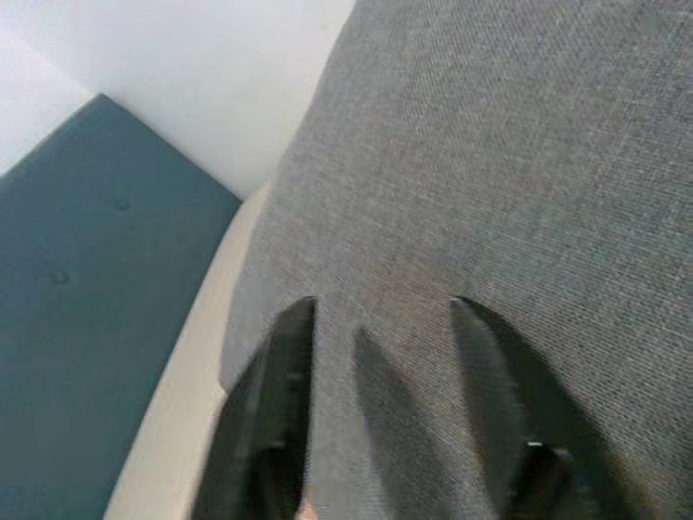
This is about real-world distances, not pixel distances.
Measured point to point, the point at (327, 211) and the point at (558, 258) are 3 in apart.
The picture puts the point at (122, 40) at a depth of 34 in.
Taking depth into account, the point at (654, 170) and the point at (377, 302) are 3 in apart.
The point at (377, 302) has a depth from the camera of 5 in.
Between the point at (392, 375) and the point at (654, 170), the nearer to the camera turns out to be the point at (654, 170).
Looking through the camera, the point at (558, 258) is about 4 in away.
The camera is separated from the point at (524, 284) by 4 in.
